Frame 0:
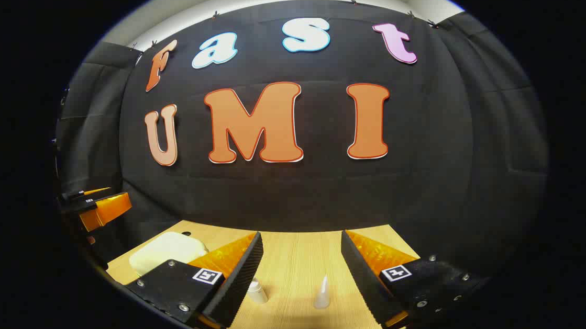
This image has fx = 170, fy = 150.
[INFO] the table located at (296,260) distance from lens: 19.9 in
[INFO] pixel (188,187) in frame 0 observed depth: 25.9 in
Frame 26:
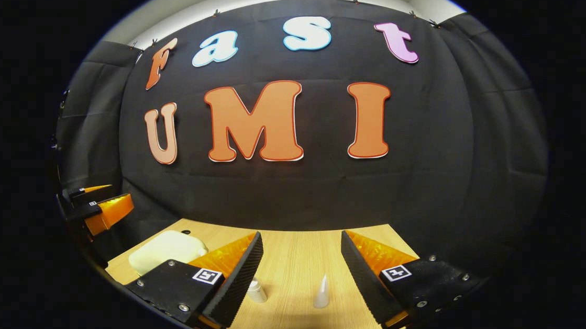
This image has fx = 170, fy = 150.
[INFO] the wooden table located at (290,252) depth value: 21.9 in
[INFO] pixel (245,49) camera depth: 18.5 in
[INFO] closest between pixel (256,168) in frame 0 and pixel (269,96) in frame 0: Pixel (269,96) in frame 0
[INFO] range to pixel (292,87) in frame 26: 19.7 in
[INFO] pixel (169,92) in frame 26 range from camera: 21.0 in
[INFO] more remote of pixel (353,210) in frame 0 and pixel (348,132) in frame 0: Pixel (353,210) in frame 0
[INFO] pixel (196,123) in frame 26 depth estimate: 22.0 in
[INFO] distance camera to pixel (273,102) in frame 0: 20.5 in
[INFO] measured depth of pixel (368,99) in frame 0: 19.8 in
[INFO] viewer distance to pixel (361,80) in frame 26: 18.9 in
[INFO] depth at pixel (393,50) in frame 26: 16.6 in
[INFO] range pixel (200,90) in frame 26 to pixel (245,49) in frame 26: 9.8 in
